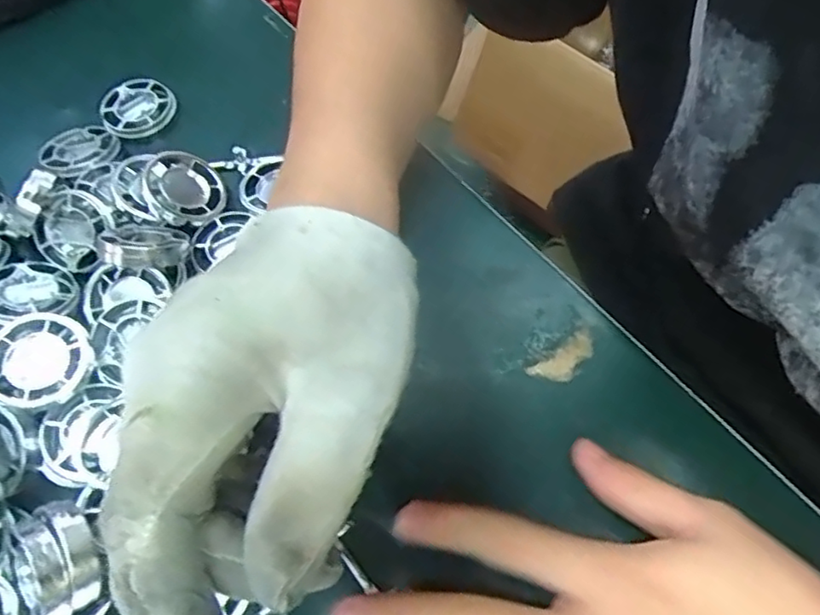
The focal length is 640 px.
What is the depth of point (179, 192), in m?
0.318
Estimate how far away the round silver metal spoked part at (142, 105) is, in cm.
36.3
